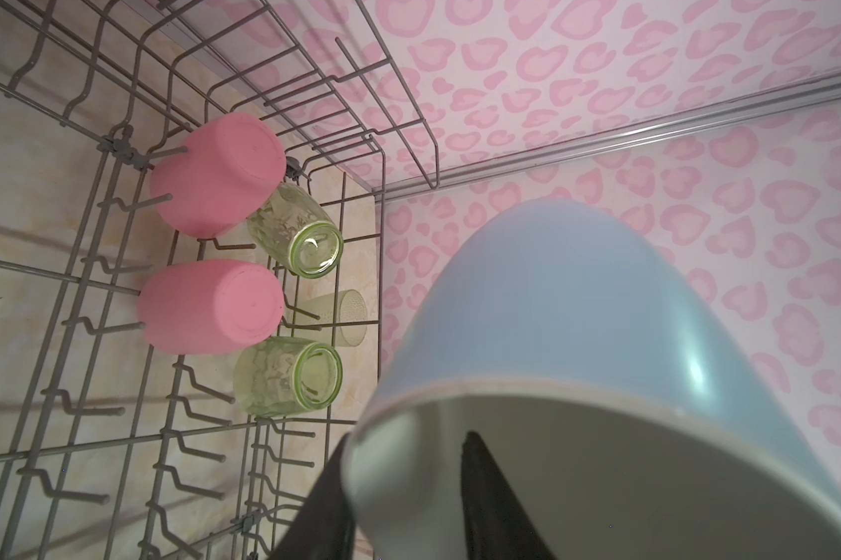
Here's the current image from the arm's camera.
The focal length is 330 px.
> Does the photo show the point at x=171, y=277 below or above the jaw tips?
above
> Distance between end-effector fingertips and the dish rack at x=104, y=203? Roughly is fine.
approx. 317 millimetres
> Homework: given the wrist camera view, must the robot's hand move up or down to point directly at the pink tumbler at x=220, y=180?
up
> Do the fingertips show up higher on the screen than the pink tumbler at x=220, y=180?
no
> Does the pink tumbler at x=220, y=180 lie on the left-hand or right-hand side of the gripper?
left
